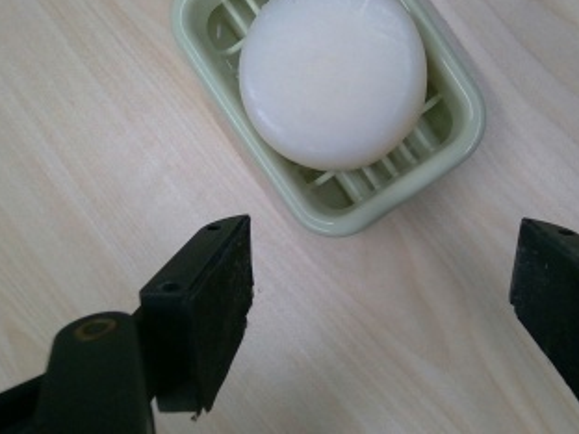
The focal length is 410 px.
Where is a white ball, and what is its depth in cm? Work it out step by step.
Position in the image: (333, 75)
Edge pixels: (240, 79), (425, 79)
Span in pixels = 425 − 240 = 185 px
Real span ≈ 6.4 cm
Distance from the camera = focal length × real span / span in pixels = 410 × 6.4 / 185 = 14.2 cm
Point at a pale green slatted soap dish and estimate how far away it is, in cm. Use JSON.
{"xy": [336, 199], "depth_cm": 17.7}
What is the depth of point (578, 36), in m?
0.173
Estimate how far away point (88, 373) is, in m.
0.055
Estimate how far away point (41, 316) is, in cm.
20.5
